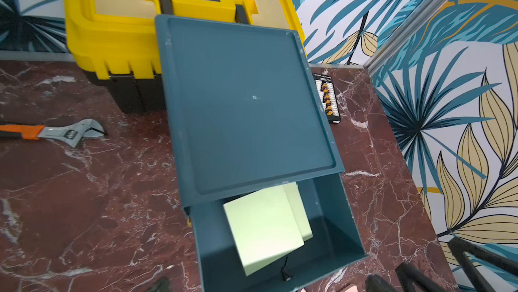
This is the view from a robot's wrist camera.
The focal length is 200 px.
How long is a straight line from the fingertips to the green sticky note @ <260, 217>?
Around 13.9 cm, I'd say.

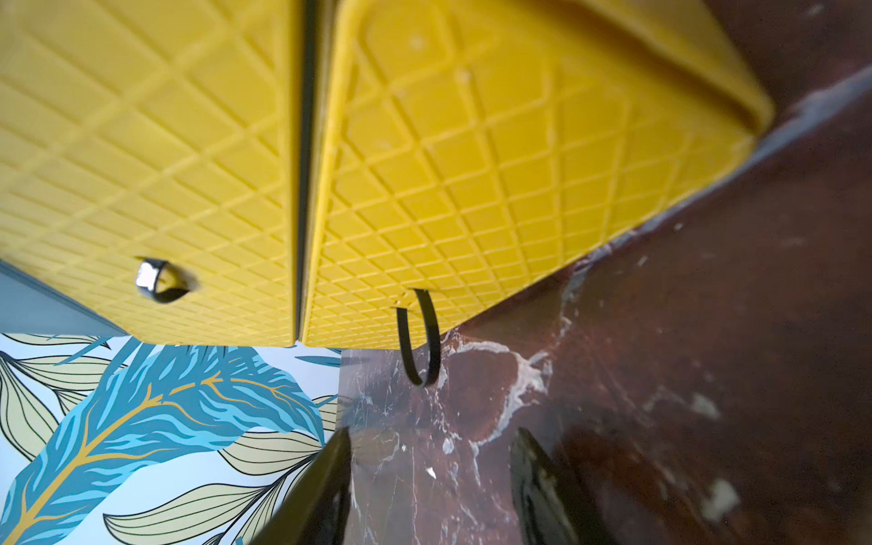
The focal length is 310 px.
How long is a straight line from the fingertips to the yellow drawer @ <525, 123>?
Around 8.7 cm, I'd say.

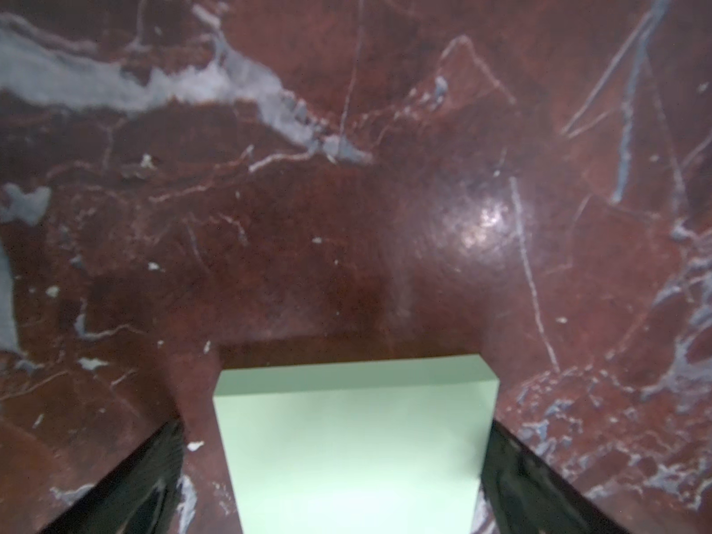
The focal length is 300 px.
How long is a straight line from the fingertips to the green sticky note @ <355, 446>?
Around 1.1 cm, I'd say.

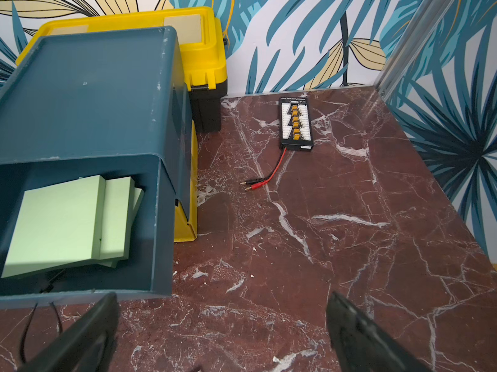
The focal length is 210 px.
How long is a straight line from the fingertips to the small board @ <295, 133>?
Around 41.8 cm, I'd say.

